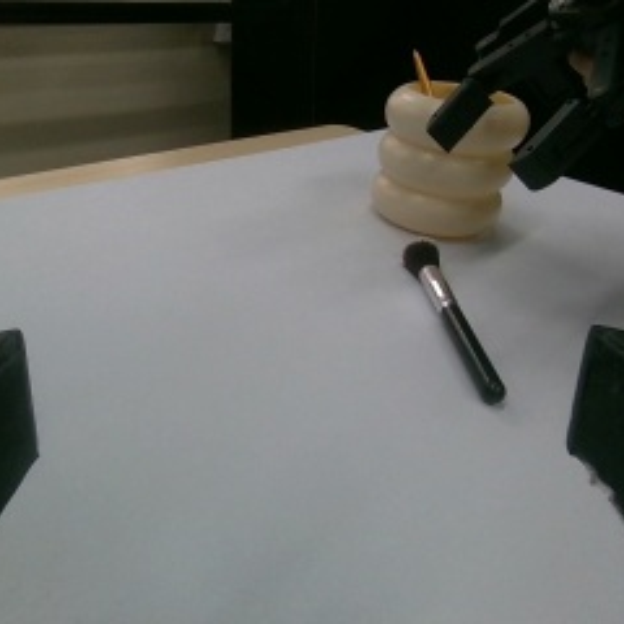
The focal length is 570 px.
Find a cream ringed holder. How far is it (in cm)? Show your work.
Location: (451, 162)
Opposite edges: (384, 135), (509, 177)
Size in pixels = sqrt((509 - 384)**2 + (177 - 135)**2) = 132 px
True size ~ 9.6 cm
Depth = focal length * true size / size in pixels = 570 * 9.6 / 132 = 41.5 cm
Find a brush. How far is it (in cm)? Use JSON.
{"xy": [453, 323], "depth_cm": 31.2}
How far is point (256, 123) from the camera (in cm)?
154.6
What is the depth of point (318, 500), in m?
0.215
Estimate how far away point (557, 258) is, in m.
0.417
